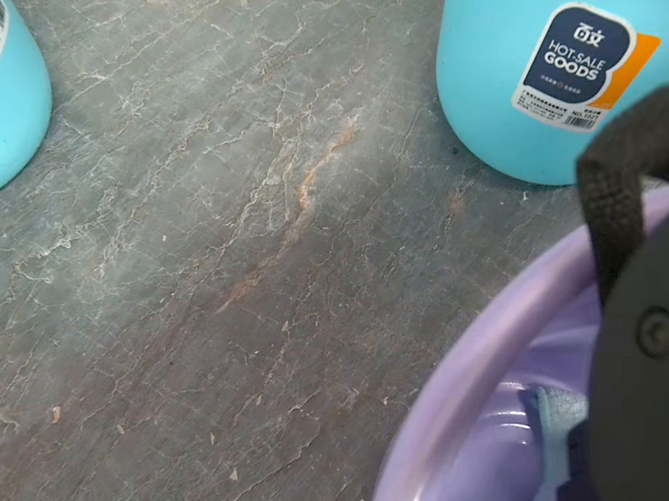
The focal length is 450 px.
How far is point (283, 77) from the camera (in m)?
0.363
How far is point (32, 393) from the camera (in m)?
0.266
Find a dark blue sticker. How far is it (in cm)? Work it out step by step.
Position in the image: (586, 42)
Edge pixels: (542, 39), (610, 70)
Span in pixels = sqrt((610 - 542)**2 + (70 - 39)**2) = 75 px
Real span ~ 3.8 cm
Depth = focal length * real span / span in pixels = 450 * 3.8 / 75 = 22.8 cm
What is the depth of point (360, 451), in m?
0.268
